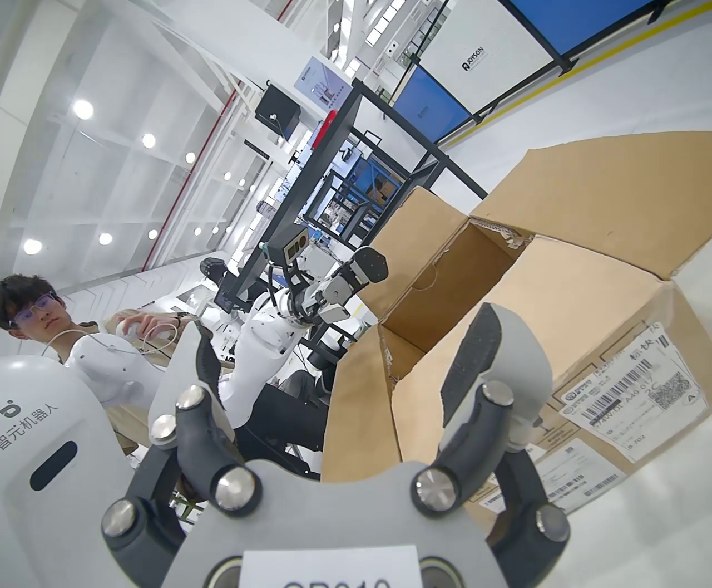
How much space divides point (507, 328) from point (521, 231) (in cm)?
26.7

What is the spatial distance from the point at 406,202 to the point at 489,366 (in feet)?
1.56

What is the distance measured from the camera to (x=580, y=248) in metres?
0.21

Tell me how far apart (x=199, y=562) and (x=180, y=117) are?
19.470 feet

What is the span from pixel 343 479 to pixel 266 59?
142.33 inches

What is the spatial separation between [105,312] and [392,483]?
16.655 feet

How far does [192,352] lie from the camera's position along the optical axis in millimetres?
95

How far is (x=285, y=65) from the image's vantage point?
2683mm

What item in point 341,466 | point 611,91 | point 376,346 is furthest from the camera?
point 611,91

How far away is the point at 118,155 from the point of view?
147.59 inches

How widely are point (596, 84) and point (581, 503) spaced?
246.4 cm

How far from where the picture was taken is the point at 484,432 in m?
0.07

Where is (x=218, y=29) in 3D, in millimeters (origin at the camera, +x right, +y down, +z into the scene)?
(-1324, -2669, 2552)

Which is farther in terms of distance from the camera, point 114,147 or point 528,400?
point 114,147

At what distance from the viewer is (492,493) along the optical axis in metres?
0.21

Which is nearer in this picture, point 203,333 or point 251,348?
point 203,333

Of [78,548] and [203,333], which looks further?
[78,548]

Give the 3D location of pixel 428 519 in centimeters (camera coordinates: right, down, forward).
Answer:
(1.7, 4.8, 5.4)

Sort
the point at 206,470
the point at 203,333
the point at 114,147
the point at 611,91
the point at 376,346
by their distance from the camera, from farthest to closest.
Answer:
the point at 114,147, the point at 611,91, the point at 376,346, the point at 203,333, the point at 206,470

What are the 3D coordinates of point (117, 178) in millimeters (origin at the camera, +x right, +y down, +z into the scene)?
(-3500, -1688, 3913)

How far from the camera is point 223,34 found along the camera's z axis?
8.440ft

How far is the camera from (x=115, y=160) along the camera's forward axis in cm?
375.6

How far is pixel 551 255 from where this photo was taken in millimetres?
229
